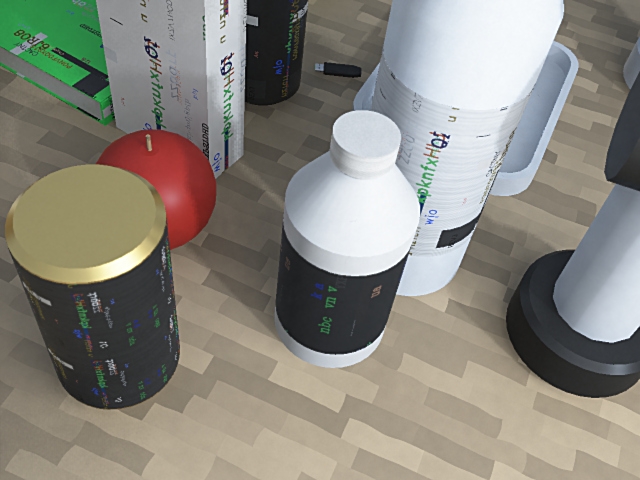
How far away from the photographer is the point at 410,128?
345 mm

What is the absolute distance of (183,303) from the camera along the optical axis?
0.423m

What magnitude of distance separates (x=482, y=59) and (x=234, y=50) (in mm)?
173

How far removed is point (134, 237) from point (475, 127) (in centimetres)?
16.3

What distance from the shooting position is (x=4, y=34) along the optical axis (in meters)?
0.529

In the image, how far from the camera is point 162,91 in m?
0.449

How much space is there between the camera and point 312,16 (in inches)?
24.36

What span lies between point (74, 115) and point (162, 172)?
0.505ft

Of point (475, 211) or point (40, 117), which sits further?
point (40, 117)

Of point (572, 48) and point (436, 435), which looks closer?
point (436, 435)

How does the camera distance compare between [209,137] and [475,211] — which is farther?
[209,137]

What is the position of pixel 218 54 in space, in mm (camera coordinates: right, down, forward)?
(-58, -107, 412)

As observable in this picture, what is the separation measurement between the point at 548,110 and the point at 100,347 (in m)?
0.399

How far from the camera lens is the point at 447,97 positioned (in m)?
0.323

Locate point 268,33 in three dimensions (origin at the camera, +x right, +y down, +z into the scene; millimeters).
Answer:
(-35, -139, 484)

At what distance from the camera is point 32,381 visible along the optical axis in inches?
15.07

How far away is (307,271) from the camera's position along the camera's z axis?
34.5 cm
